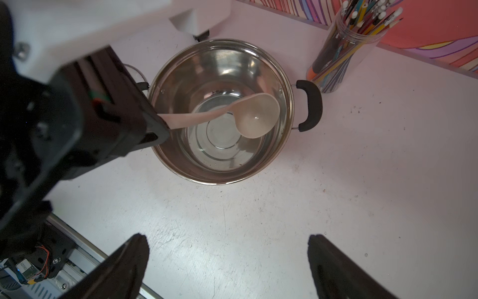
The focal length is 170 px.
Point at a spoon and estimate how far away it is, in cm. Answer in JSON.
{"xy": [256, 109], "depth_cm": 33.1}
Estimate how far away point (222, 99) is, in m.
0.43
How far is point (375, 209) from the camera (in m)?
0.34
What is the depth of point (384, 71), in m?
0.41
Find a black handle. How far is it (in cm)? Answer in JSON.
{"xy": [314, 97], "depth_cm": 27.7}
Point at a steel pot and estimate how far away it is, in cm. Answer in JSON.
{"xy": [219, 71], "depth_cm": 38.0}
